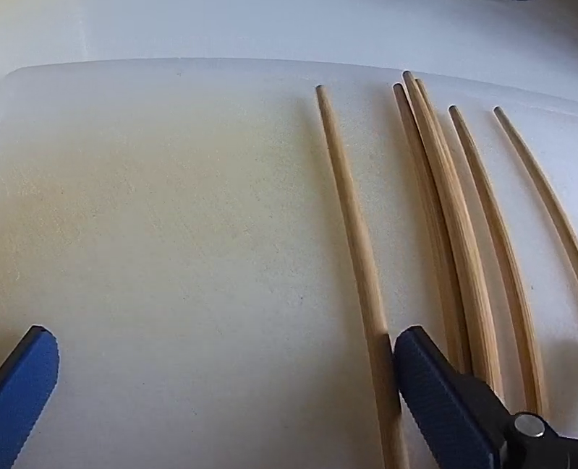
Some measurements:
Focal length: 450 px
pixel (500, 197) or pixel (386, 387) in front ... pixel (386, 387)
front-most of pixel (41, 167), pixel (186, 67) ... pixel (41, 167)
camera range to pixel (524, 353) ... 5.0 in
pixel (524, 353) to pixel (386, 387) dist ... 2.0 in
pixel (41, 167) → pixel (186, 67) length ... 3.0 in
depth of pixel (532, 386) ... 4.8 in
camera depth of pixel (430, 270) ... 5.5 in
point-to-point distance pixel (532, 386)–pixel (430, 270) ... 2.1 in
